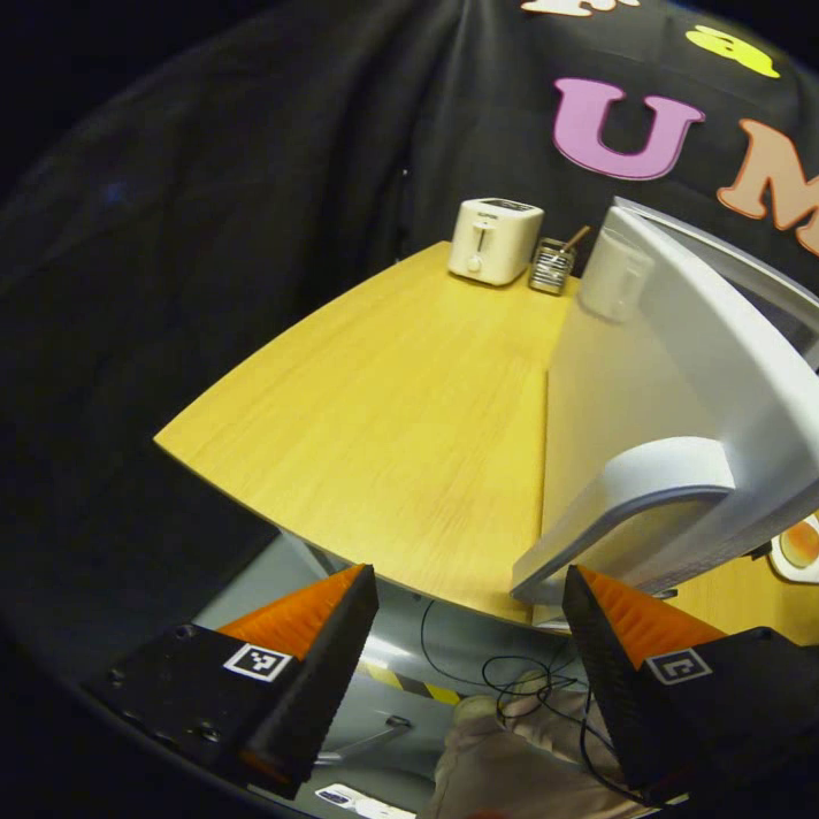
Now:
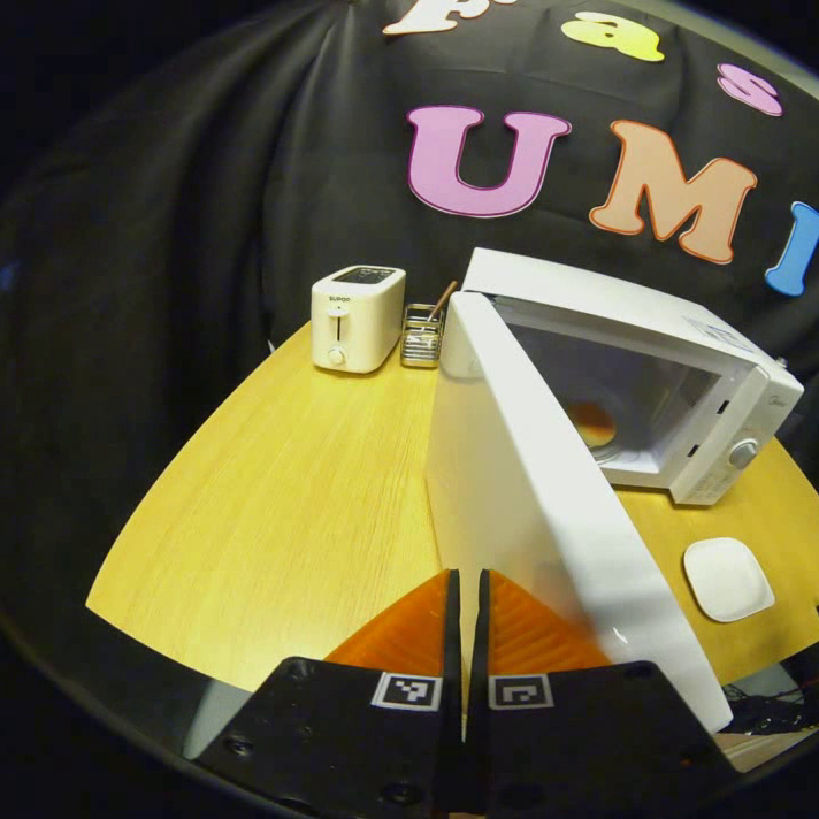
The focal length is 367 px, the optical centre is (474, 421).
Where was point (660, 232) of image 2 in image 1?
[780, 222]
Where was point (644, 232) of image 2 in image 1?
[766, 219]
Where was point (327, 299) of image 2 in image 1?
[475, 214]
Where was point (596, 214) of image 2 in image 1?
[724, 194]
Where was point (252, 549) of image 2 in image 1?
[363, 403]
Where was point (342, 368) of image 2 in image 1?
[475, 276]
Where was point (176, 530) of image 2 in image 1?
[286, 379]
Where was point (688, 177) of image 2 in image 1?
[808, 179]
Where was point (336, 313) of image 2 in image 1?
[482, 226]
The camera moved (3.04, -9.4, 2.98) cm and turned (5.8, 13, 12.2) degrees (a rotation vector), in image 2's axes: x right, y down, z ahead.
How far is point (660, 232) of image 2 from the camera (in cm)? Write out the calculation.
Same point in image 1: (780, 222)
Lens distortion: too large to triangulate
Depth by eye ≈ 59.0 cm
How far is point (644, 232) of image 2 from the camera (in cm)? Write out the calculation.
Same point in image 1: (766, 219)
Lens distortion: too large to triangulate
Depth by eye ≈ 59.8 cm
